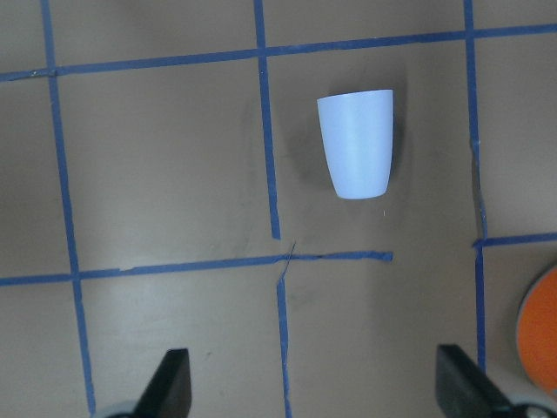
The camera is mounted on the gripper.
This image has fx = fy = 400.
### Say the move that gets the fingers lined up with the cup @ x=354, y=119.
a: 2.4 in left, then 4.8 in down
b: 2.4 in right, then 4.8 in down
c: 2.4 in left, then 4.8 in up
d: 2.4 in right, then 4.8 in up
d

### how far ahead along the gripper direction is the cup @ x=354, y=119
a: 7.1 in
b: 14.7 in
c: 10.2 in
c

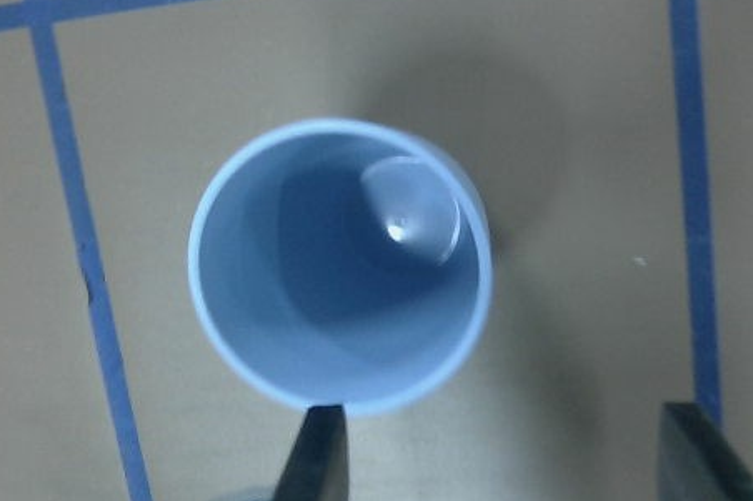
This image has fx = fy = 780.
### Say the move that gets the fingers lined up with the cup @ x=340, y=270.
a: 2.1 in right, then 0.2 in up
b: 2.1 in left, then 0.2 in up
b

### how far ahead along the gripper direction is the cup @ x=340, y=270
a: 15.4 in
b: 5.1 in
c: 8.8 in
d: 2.9 in
b

